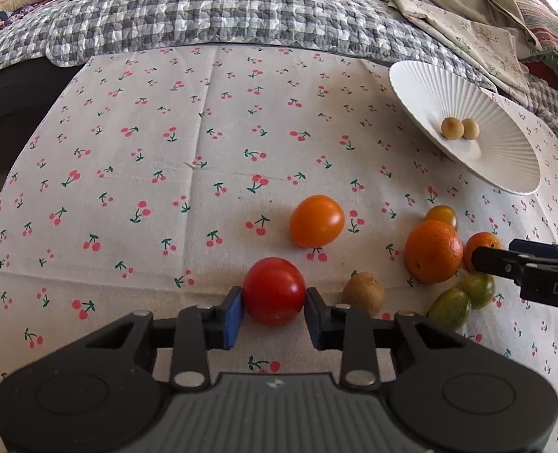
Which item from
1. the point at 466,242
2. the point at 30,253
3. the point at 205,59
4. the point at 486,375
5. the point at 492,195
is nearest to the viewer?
the point at 486,375

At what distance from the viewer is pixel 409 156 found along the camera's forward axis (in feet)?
0.83

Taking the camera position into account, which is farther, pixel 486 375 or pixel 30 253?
pixel 30 253

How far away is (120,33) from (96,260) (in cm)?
32.5

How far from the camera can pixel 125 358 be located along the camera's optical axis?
0.209 feet

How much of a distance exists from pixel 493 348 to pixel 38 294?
1.098ft

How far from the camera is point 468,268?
0.652ft

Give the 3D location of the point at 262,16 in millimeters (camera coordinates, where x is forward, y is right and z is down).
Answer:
(311, -20, -278)

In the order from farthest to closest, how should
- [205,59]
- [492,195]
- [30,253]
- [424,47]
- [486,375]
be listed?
[424,47] → [205,59] → [492,195] → [30,253] → [486,375]

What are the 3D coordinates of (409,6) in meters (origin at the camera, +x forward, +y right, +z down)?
(0.379, 0.241, -0.401)

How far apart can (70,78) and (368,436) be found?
46.7 cm

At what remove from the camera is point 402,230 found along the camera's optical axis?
209mm

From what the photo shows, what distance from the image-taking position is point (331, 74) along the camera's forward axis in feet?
1.01

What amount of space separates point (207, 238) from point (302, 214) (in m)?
0.06

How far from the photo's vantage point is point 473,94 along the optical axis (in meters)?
0.30

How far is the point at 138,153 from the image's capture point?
0.705ft

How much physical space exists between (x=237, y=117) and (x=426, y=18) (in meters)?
0.39

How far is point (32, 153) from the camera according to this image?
0.20m

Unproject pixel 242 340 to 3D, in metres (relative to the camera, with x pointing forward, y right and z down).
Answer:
(0.156, -0.021, 0.065)

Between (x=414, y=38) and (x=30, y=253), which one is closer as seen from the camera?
(x=30, y=253)

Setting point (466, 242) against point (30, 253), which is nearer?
point (30, 253)

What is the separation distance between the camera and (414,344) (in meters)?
0.07

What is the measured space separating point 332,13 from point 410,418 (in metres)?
0.44
